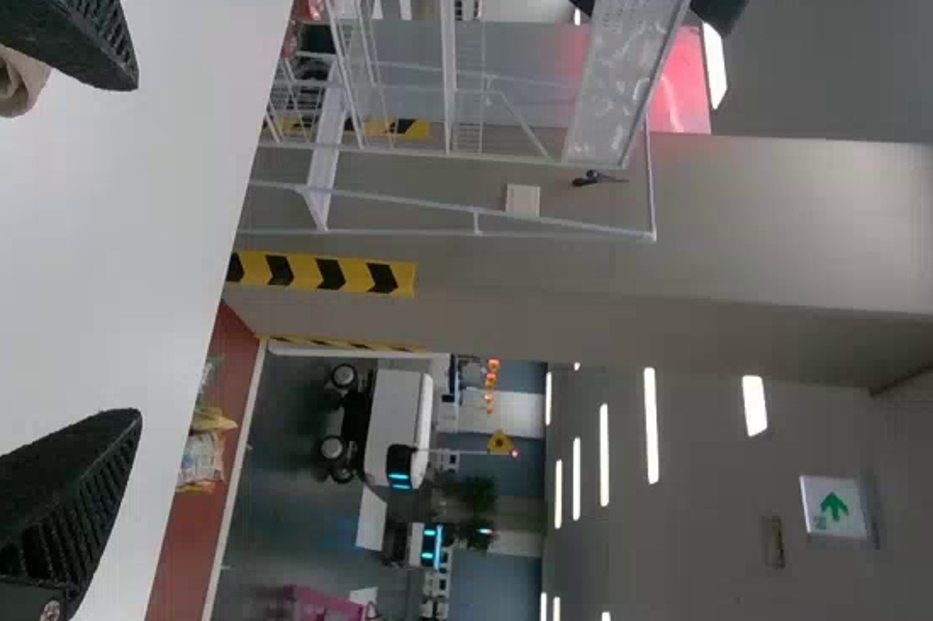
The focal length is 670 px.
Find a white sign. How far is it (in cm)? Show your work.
Position in the image: (835, 513)
Edge pixels: (804, 507), (864, 507)
Span in the image = 864 - 804 = 60 px
Real span: about 23.3 cm
Depth = focal length * real span / span in the image = 670 * 23.3 / 60 = 260.2 cm
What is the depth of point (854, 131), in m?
3.123
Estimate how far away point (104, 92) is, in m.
0.434
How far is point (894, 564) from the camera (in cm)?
260.2
